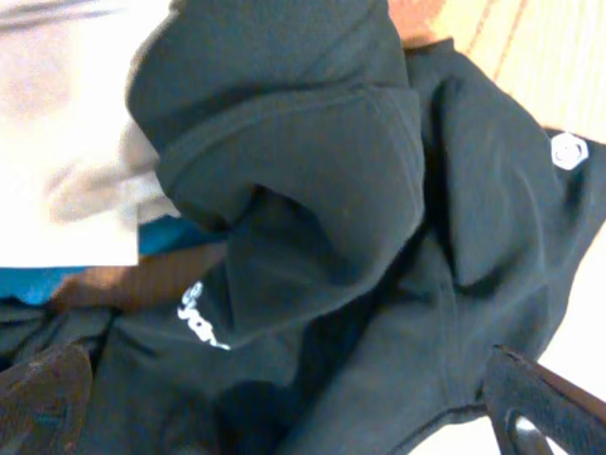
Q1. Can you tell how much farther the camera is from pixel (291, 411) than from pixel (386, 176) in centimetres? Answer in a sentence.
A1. Relative to the camera, pixel (291, 411) is deeper than pixel (386, 176) by 5.8cm.

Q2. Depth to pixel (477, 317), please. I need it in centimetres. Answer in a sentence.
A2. The scene depth at pixel (477, 317) is 19.1cm.

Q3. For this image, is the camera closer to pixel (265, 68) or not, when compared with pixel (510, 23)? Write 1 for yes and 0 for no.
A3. 1

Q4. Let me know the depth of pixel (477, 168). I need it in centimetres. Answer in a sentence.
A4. In this image, the depth of pixel (477, 168) is roughly 18.7cm.

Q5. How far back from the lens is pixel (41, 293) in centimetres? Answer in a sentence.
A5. The distance between the lens and pixel (41, 293) is 22.1cm.

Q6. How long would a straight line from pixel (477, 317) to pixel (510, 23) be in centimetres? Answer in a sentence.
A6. The distance of pixel (477, 317) from pixel (510, 23) is about 16.2cm.

